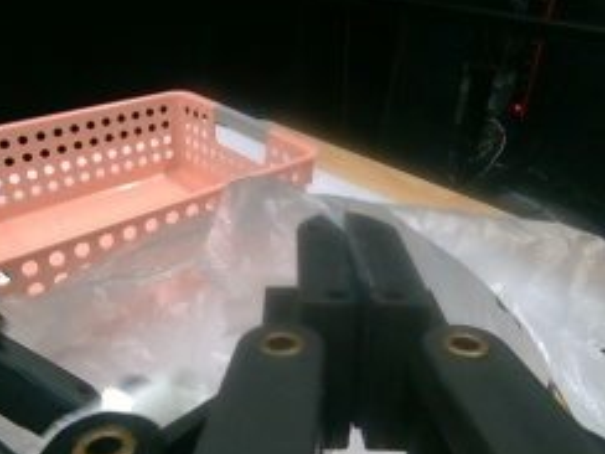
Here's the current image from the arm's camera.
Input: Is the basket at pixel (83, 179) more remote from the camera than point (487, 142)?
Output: No.
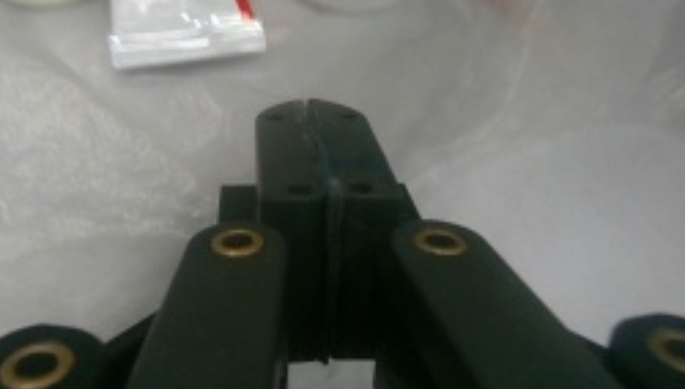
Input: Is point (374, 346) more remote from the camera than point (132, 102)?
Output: No.
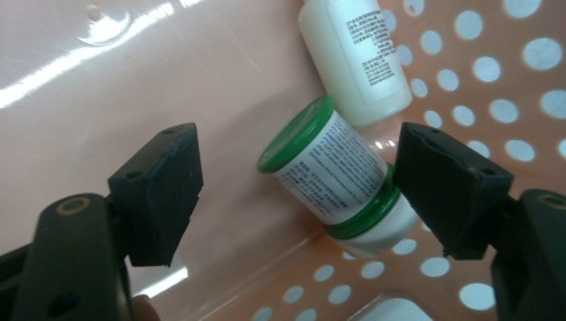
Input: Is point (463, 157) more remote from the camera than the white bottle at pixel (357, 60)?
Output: No.
